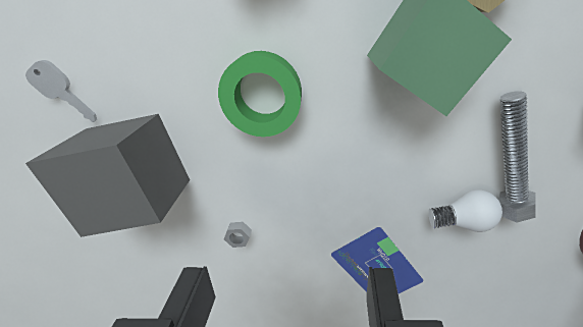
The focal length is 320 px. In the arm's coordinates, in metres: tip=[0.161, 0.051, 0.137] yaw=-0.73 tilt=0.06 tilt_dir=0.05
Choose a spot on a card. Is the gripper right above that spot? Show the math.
Card: pixel (376, 256)
Where the gripper would land: (301, 151)
Offset right in the picture ~ 0.066 m
Offset up in the picture ~ -0.108 m
Picture right, in the arm's axes = (cos(yaw), sin(yaw)) = (cos(-0.73), sin(-0.73)) = (0.745, -0.667)
Picture up, in the arm's axes = (-sin(yaw), cos(yaw)) = (0.667, 0.745)
Move = offset right * picture right + offset up * picture up = 0.066 * (0.745, -0.667) + (-0.108) * (0.667, 0.745) = (-0.023, -0.124) m
Target = tip + move = (0.161, 0.051) + (-0.023, -0.124) = (0.138, -0.073) m
Distance to move = sqrt((-0.023)**2 + (-0.124)**2) = 0.126 m
Lined up (within 0.02 m)? 0.126 >= 0.02, so no
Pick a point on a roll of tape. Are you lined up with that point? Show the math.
Roll of tape: pixel (247, 114)
Where the gripper would land: (301, 151)
Offset right in the picture ~ -0.033 m
Offset up in the picture ~ 0.034 m
Picture right, in the arm's axes = (cos(yaw), sin(yaw)) = (cos(-0.73), sin(-0.73)) = (0.745, -0.667)
Picture up, in the arm's axes = (-sin(yaw), cos(yaw)) = (0.667, 0.745)
Move = offset right * picture right + offset up * picture up = -0.033 * (0.745, -0.667) + 0.034 * (0.667, 0.745) = (-0.002, 0.047) m
Target = tip + move = (0.161, 0.051) + (-0.002, 0.047) = (0.159, 0.098) m
Distance to move = sqrt((-0.002)**2 + 0.047**2) = 0.047 m
Lined up (within 0.02 m)? 0.047 >= 0.02, so no
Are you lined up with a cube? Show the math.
Cube: pixel (437, 45)
Where the gripper would land: (301, 151)
Offset right in the picture ~ 0.075 m
Offset up in the picture ~ 0.079 m
Picture right, in the arm's axes = (cos(yaw), sin(yaw)) = (cos(-0.73), sin(-0.73)) = (0.745, -0.667)
Picture up, in the arm's axes = (-sin(yaw), cos(yaw)) = (0.667, 0.745)
Move = offset right * picture right + offset up * picture up = 0.075 * (0.745, -0.667) + 0.079 * (0.667, 0.745) = (0.109, 0.009) m
Target = tip + move = (0.161, 0.051) + (0.109, 0.009) = (0.270, 0.060) m
Distance to move = sqrt(0.109**2 + 0.009**2) = 0.109 m
Lined up (within 0.02 m)? 0.109 >= 0.02, so no
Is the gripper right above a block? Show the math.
Block: pixel (113, 175)
Where the gripper would land: (301, 151)
Offset right in the picture ~ -0.106 m
Offset up in the picture ~ 0.012 m (measured in the arm's xy plane; from this camera angle, the point appears below the landing spot)
Picture right, in the arm's axes = (cos(yaw), sin(yaw)) = (cos(-0.73), sin(-0.73)) = (0.745, -0.667)
Picture up, in the arm's axes = (-sin(yaw), cos(yaw)) = (0.667, 0.745)
Move = offset right * picture right + offset up * picture up = -0.106 * (0.745, -0.667) + 0.012 * (0.667, 0.745) = (-0.071, 0.080) m
Target = tip + move = (0.161, 0.051) + (-0.071, 0.080) = (0.090, 0.131) m
Distance to move = sqrt((-0.071)**2 + 0.080**2) = 0.107 m
Lined up (within 0.02 m)? 0.107 >= 0.02, so no
